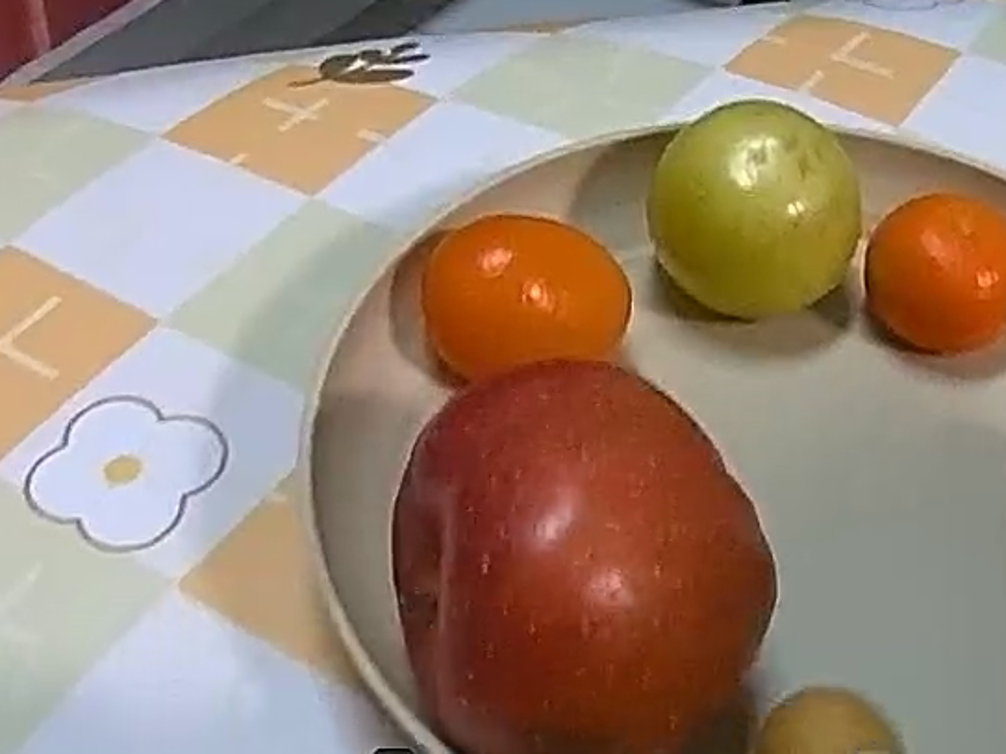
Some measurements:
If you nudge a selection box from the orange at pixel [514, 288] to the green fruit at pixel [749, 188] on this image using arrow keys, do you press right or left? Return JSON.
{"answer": "right"}
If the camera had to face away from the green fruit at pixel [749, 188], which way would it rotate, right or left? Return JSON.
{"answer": "left"}
